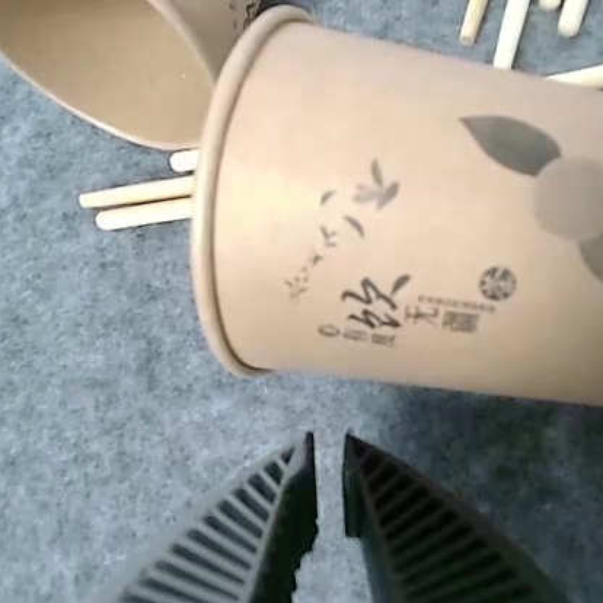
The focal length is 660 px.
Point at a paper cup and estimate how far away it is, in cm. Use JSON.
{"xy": [488, 248], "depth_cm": 9.1}
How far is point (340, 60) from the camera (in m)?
0.10
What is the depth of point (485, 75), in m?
0.10
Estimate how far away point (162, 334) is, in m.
0.17
